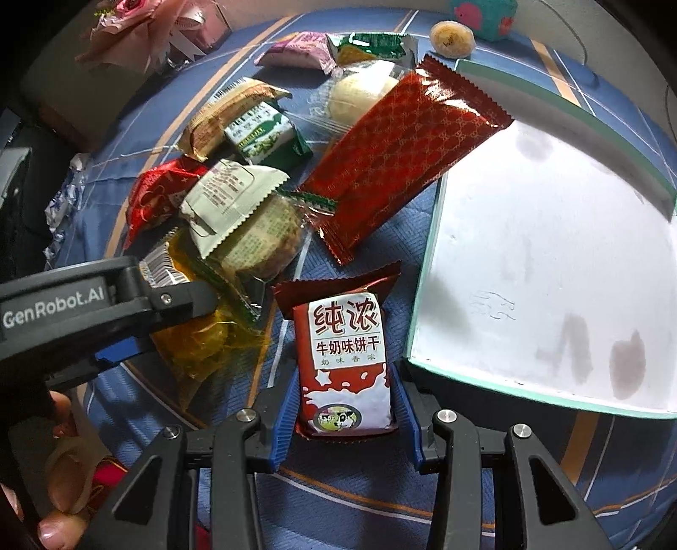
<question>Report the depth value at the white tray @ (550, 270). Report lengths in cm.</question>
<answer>Roughly 11.6 centimetres.</answer>
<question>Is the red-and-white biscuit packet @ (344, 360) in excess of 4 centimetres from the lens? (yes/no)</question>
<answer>yes</answer>
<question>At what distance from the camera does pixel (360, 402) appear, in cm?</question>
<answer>Estimated at 9.5 centimetres.</answer>
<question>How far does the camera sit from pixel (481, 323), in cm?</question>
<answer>Looks like 12.1 centimetres.</answer>
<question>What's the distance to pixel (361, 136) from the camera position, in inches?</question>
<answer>Looks like 4.6 inches.</answer>
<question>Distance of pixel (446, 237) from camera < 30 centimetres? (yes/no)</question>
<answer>yes</answer>
